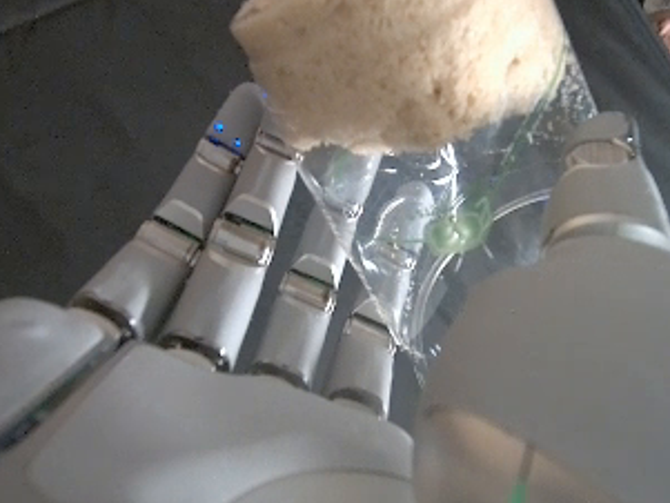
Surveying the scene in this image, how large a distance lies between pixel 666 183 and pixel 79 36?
946mm

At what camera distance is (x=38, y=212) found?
43.4 centimetres

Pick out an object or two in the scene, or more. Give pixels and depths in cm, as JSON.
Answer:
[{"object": "sugar cup", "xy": [397, 34], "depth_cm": 8.6}]

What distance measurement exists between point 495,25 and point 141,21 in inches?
20.36

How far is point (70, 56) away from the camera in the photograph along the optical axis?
0.476m

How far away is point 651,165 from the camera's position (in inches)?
34.85

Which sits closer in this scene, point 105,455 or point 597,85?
point 105,455

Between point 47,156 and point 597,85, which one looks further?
point 597,85

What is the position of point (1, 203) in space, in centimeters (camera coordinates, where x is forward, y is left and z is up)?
(42.2, 28.5, 3.7)

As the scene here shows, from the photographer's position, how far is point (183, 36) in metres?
0.534

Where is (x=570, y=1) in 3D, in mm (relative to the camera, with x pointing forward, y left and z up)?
(913, -431, 422)

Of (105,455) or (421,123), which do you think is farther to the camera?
(421,123)

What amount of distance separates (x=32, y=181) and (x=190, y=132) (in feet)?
0.496

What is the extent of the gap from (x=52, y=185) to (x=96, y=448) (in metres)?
0.452

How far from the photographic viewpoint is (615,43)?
94.5 cm

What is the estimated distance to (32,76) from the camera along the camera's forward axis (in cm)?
45.6

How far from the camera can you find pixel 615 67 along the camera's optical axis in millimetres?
919

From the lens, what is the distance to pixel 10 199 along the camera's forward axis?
427 mm
